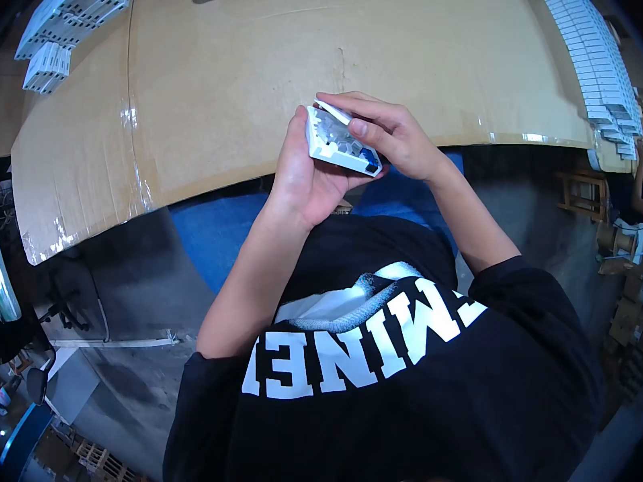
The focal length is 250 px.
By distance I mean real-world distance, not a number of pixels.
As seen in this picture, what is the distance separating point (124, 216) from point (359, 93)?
42.3 cm

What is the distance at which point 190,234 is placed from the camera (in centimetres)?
40.3

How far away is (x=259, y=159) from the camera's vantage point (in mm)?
337

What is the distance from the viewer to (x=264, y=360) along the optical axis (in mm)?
255

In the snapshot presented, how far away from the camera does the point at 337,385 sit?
23.4cm

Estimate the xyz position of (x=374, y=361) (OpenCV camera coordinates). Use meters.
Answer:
(0.061, 0.135, 0.253)

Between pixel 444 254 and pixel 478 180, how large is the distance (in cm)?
109.6

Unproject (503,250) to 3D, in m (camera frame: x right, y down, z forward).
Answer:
(0.264, 0.012, 0.289)

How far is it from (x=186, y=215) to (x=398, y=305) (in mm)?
377

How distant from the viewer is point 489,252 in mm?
293

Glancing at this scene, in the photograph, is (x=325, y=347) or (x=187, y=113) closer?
(x=325, y=347)

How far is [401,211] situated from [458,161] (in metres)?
0.186

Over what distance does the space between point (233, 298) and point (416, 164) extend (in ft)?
0.850

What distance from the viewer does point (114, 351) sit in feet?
3.975

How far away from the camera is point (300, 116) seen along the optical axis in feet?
0.853

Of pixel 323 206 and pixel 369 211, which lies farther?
pixel 369 211

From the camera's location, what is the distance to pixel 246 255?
10.58 inches

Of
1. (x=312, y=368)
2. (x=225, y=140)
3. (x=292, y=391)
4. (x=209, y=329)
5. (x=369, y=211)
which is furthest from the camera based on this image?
(x=369, y=211)

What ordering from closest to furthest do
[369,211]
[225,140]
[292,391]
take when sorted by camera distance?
[292,391]
[225,140]
[369,211]

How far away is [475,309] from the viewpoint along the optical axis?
0.750 ft

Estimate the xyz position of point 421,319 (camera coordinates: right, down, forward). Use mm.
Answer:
(110, 85, 245)

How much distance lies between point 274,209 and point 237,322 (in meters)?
0.148
